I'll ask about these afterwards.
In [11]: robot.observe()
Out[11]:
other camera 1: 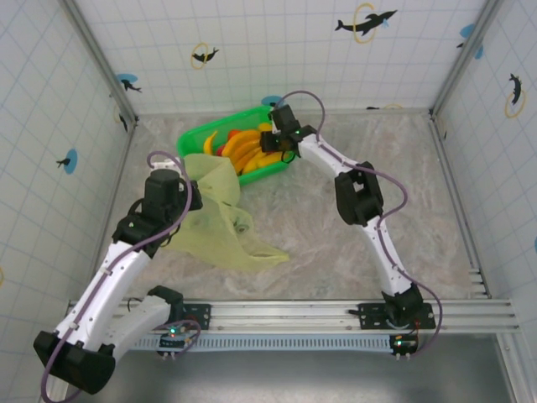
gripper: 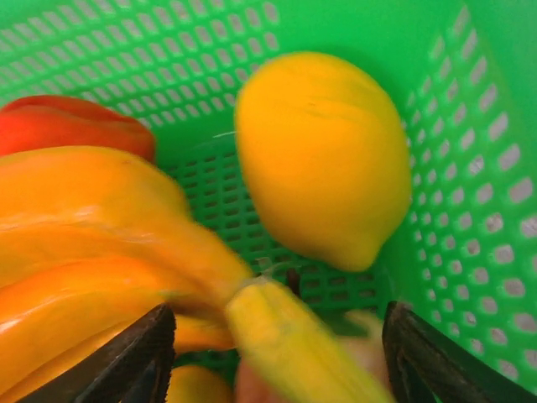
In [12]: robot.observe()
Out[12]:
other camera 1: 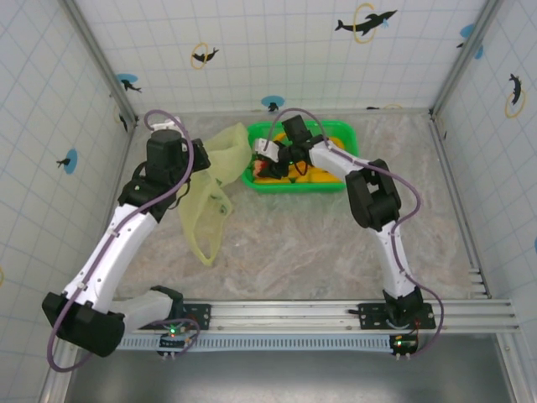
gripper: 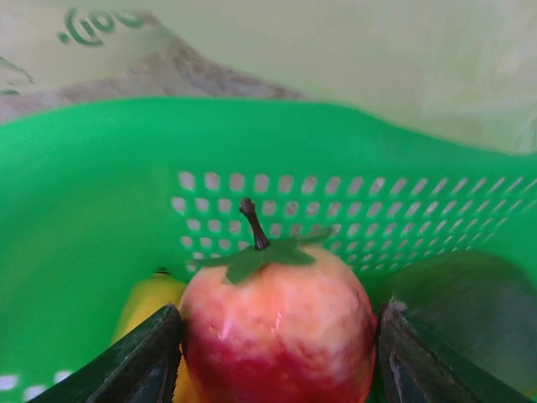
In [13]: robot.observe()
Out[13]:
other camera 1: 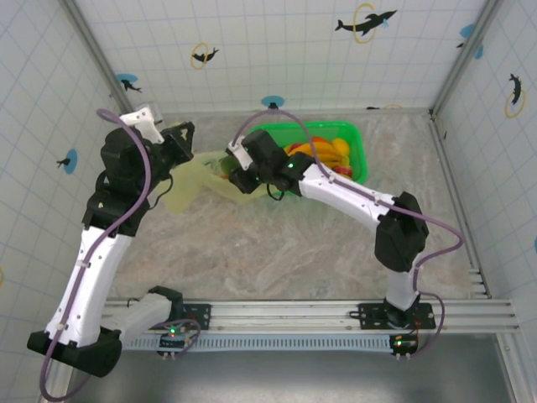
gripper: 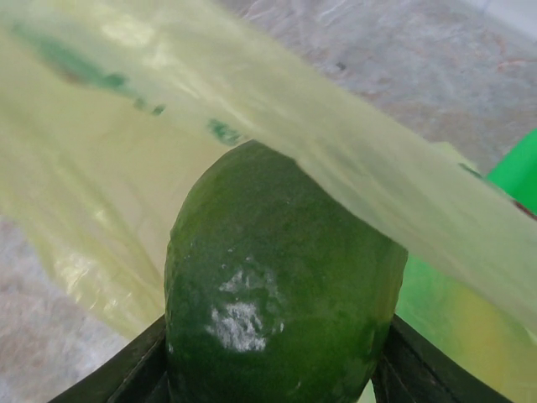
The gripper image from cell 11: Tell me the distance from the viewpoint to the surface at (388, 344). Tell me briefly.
The depth of the surface at (388, 344) is 0.090 meters.
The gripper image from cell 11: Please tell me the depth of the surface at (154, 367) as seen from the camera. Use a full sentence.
The z-distance from the camera to the surface at (154, 367) is 0.081 meters.
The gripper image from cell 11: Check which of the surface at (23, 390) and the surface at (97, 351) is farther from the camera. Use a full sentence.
Between the surface at (23, 390) and the surface at (97, 351), the more distant from the lens is the surface at (23, 390).
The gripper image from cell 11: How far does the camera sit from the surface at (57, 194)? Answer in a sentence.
The camera's distance to the surface at (57, 194) comes out to 0.088 meters.
